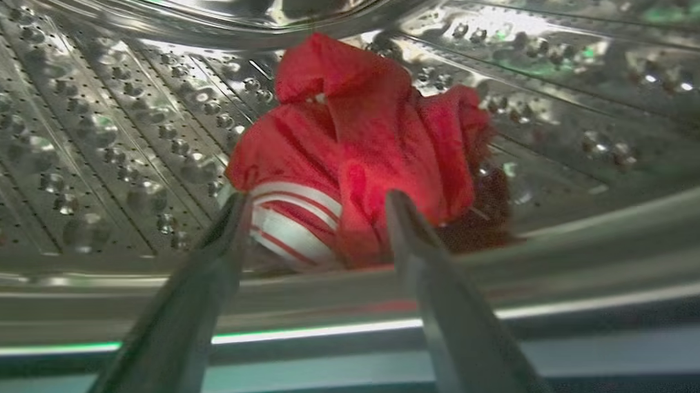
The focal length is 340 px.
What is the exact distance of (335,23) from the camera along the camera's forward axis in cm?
33.8

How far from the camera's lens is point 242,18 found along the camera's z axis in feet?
1.024

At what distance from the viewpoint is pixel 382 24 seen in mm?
334

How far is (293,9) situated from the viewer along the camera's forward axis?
32.5 centimetres

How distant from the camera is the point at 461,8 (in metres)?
0.302

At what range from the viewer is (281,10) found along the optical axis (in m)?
0.323

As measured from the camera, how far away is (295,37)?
0.329 meters

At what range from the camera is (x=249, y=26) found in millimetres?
317
